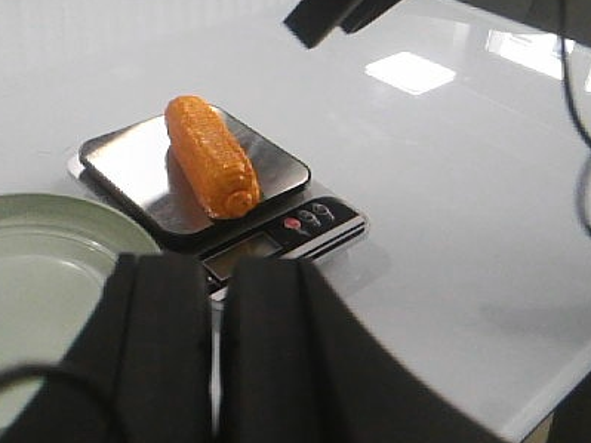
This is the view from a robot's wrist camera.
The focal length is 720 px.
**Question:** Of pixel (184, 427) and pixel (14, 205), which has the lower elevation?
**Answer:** Pixel (14, 205)

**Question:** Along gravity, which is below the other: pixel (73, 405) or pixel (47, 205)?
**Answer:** Pixel (47, 205)

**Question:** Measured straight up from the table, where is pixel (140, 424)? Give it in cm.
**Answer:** 27.7 cm

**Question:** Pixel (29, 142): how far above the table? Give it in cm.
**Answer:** 0.0 cm

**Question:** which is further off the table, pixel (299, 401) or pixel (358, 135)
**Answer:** Pixel (299, 401)

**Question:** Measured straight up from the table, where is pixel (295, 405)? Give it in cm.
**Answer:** 27.5 cm

